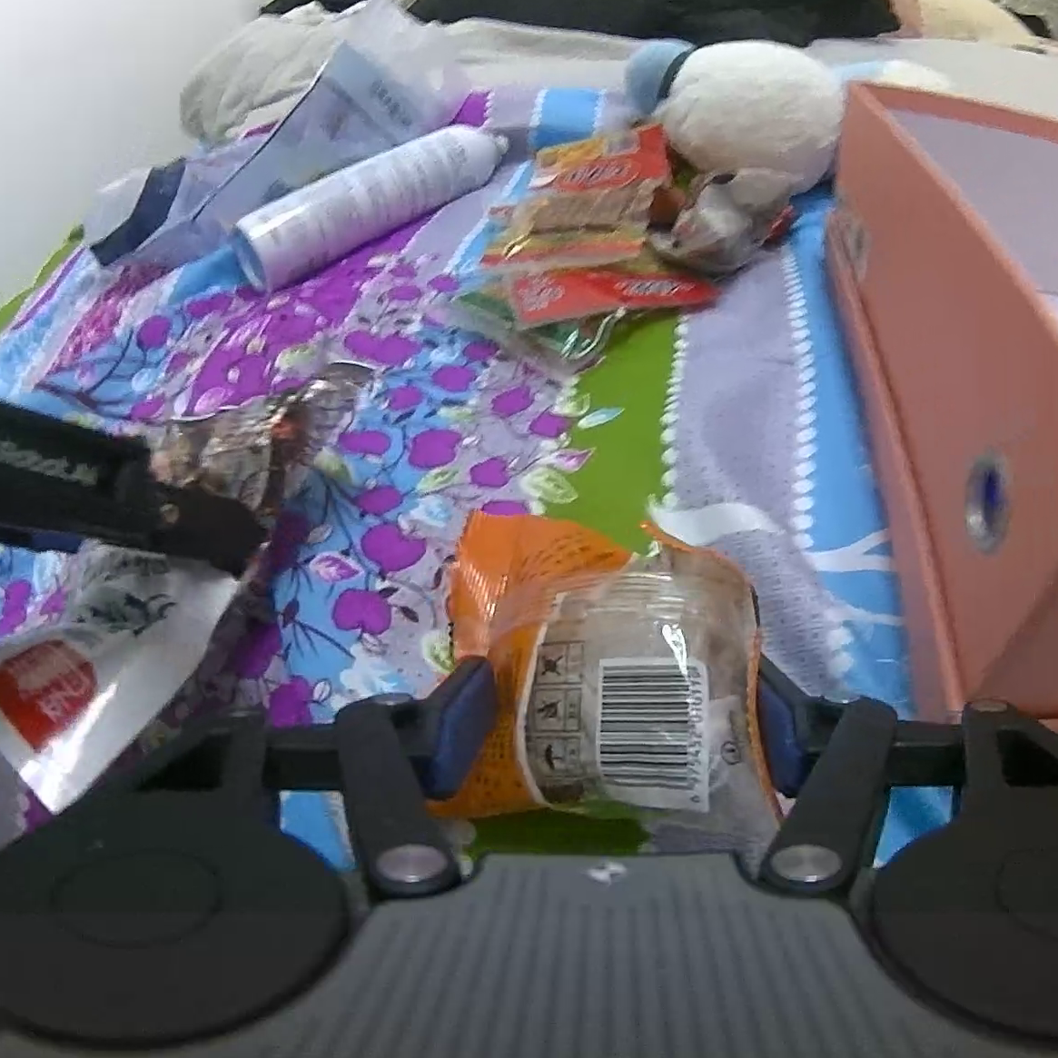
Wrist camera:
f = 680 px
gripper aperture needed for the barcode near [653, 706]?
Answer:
0.8 inches
